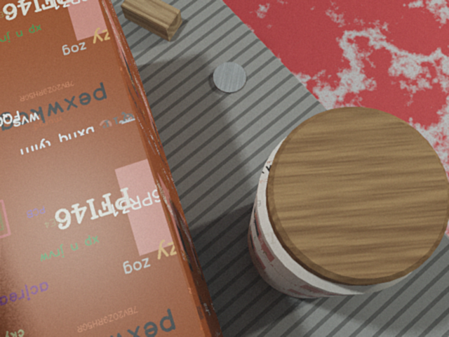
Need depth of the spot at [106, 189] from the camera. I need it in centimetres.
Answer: 16.7
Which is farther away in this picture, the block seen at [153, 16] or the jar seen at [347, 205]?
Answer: block
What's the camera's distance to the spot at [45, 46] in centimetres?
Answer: 18.1
